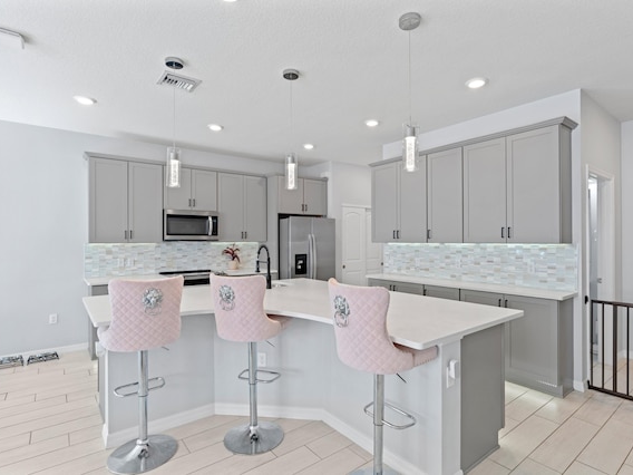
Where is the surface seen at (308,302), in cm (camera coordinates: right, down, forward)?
(-6, 47, 258)

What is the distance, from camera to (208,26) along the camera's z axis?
2247 millimetres

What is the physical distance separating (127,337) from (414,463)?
181 cm

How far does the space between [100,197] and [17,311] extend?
160 centimetres

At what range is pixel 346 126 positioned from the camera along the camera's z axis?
4300 millimetres

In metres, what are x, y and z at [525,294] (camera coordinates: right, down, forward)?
(1.88, 0.52, 3.21)

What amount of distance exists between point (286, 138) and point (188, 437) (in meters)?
3.59

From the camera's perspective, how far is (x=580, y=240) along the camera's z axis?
3.20m

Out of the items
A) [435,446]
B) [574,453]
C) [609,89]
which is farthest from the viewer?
[609,89]

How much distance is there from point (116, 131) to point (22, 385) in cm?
290

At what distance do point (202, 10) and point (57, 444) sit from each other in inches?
116

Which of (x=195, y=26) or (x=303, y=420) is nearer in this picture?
(x=195, y=26)

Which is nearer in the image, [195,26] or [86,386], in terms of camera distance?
[195,26]

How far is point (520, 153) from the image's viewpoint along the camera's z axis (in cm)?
337

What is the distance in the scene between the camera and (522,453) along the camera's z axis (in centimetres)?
227

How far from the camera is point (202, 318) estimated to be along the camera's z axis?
2.77 meters

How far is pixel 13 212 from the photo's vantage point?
4.20m

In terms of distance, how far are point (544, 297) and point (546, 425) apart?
101 centimetres

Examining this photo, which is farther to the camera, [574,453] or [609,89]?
[609,89]

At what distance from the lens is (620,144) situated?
4074mm

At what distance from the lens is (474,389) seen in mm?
2109

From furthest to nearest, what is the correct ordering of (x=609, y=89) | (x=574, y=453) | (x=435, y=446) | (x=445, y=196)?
(x=445, y=196) > (x=609, y=89) > (x=574, y=453) > (x=435, y=446)

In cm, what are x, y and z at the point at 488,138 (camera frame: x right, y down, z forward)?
(174, -100, 361)
